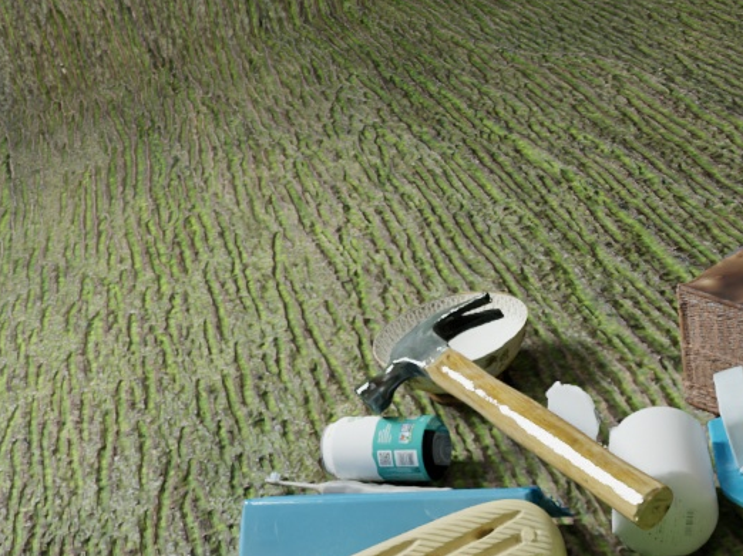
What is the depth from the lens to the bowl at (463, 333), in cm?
119.5
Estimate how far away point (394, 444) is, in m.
1.06
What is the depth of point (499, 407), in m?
0.96
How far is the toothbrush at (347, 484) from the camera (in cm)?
107.3
